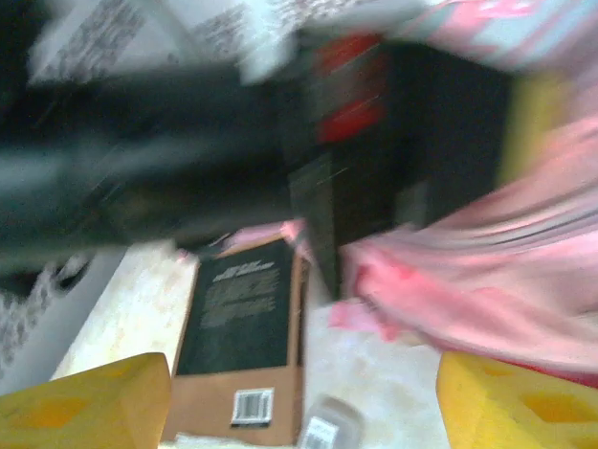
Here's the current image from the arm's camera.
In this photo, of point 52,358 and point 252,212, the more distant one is point 52,358.
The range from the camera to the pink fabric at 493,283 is 162 millimeters.
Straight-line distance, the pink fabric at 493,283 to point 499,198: 40 millimeters.
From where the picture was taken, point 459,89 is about 103 millimeters away.
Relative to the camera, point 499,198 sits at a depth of 146 millimeters.
